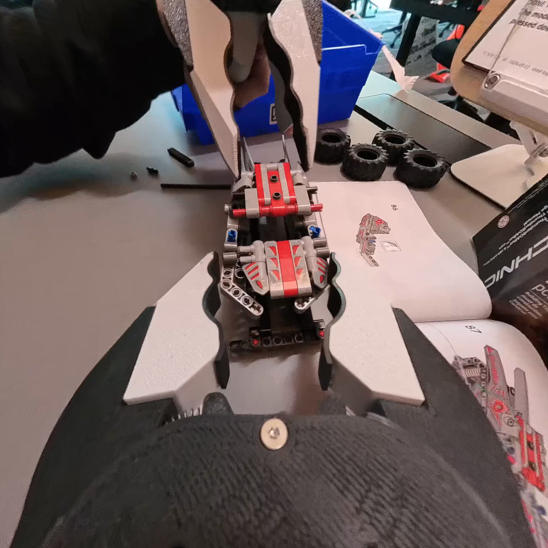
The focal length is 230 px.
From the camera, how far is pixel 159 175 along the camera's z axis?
30.6 centimetres

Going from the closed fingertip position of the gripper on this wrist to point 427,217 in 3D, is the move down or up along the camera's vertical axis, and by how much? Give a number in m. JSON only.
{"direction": "up", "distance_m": 0.051}

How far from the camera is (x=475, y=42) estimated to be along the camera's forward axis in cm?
24.1

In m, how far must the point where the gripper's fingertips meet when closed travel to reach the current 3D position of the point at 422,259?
0.16

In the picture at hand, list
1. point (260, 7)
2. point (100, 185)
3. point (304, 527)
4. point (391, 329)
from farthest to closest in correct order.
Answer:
point (100, 185) > point (260, 7) > point (391, 329) > point (304, 527)

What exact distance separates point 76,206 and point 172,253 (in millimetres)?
149

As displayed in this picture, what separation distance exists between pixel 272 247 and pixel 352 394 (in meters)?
0.10

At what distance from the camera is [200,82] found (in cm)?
13.9

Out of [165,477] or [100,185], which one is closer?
[165,477]

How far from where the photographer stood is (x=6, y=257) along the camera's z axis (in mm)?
227

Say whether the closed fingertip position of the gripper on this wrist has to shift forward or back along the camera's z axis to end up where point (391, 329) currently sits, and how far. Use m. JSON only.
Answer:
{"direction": "back", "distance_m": 0.073}

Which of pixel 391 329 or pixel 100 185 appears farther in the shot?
pixel 100 185

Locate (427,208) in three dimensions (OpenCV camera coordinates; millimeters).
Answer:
(184, -78, 274)

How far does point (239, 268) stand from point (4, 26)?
0.29 m

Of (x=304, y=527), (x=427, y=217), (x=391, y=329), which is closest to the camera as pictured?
(x=304, y=527)

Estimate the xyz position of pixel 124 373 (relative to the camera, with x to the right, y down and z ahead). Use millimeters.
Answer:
(-43, 28, 65)

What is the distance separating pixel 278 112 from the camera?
0.650ft

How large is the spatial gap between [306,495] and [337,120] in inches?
19.17

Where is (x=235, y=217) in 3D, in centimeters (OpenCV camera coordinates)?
(-2.6, -3.8, 15.6)

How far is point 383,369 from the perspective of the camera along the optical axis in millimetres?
67

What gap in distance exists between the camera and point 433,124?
0.40 m

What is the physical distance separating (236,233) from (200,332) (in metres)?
0.09

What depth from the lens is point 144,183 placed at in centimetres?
29.7

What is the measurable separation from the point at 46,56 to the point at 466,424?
36.2cm

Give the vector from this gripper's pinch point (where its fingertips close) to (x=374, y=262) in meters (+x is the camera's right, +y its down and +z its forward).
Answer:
(0.097, 0.003, 0.069)

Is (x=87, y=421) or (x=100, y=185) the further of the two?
(x=100, y=185)

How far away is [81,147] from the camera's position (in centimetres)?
26.6
